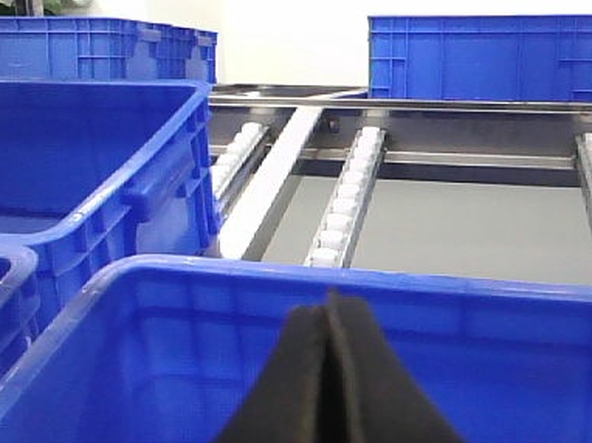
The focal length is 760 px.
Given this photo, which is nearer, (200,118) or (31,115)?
(200,118)

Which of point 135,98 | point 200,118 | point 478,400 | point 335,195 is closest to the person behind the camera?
point 478,400

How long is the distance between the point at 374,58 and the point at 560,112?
1.644ft

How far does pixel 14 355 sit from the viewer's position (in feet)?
1.528

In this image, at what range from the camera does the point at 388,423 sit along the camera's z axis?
0.081 m

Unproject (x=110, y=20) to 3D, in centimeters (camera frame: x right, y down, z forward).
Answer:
(-38.8, -42.0, 158.1)

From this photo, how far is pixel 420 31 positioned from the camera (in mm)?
1435

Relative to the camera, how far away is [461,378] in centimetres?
45.2

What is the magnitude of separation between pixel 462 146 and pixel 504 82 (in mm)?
397

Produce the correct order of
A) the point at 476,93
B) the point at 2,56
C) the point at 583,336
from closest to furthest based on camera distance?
1. the point at 583,336
2. the point at 476,93
3. the point at 2,56

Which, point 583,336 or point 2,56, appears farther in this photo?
point 2,56

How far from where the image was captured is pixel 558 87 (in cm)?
140.6

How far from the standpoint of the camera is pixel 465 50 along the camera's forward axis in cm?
142.6

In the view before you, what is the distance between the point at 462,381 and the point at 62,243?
270 mm

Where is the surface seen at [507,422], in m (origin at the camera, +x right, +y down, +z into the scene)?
(0.124, 0.117, 0.460)

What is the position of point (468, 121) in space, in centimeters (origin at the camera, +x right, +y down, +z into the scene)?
(24.7, -14.3, 107.9)

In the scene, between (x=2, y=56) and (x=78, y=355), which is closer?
(x=78, y=355)

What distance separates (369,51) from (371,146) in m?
0.486

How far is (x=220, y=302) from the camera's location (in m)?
0.466

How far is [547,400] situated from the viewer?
1.463ft

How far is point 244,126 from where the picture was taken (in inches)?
44.41

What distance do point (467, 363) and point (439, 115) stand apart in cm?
68.7

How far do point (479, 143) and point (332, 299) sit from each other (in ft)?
3.314
